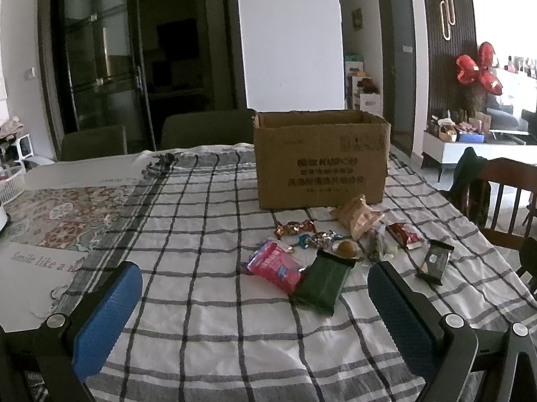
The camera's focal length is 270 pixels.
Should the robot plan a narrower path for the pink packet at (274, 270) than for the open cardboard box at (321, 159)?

yes

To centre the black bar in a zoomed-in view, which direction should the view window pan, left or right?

right

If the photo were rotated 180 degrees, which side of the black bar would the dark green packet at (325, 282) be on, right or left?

right

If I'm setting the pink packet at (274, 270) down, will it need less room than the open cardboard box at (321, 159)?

yes

